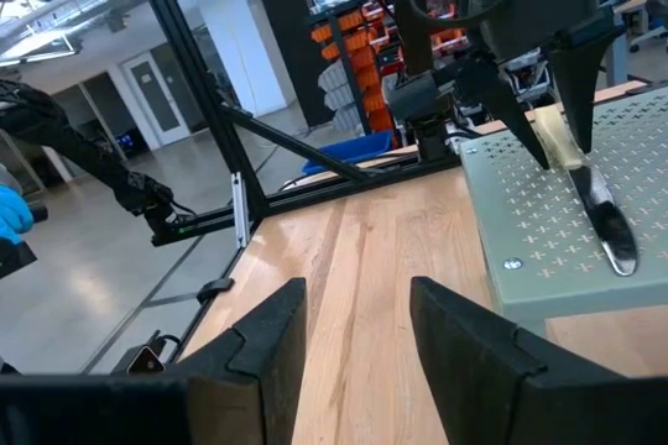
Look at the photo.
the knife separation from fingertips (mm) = 170
